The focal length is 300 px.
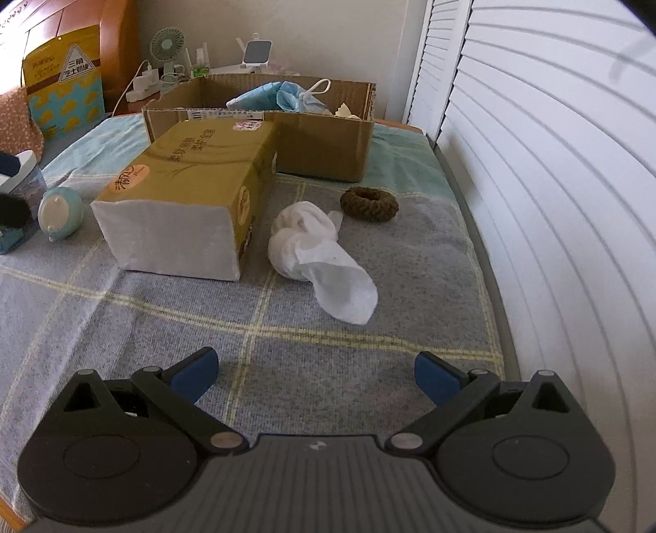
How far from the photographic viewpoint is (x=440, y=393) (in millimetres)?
104

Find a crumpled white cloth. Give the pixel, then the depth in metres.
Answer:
(317,254), 0.156 metres

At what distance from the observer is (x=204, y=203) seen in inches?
5.67

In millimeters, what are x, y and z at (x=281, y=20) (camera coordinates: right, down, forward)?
(-104, -770, 655)

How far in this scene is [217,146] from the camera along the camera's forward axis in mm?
183

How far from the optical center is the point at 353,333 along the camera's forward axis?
16.5 cm

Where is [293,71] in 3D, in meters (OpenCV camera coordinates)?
(-0.068, -0.605, 0.733)

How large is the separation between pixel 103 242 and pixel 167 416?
20.6cm

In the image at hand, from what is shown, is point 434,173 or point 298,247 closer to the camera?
point 298,247

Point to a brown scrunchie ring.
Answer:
(369, 203)

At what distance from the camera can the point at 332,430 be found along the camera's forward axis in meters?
0.13

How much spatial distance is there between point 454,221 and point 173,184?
0.708ft

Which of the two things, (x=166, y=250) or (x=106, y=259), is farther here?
(x=106, y=259)

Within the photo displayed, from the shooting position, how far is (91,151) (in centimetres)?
32.0

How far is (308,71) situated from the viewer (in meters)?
0.78

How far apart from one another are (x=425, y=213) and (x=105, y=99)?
97.2 centimetres

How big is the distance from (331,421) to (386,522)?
10.1 centimetres

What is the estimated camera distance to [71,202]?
0.619 ft
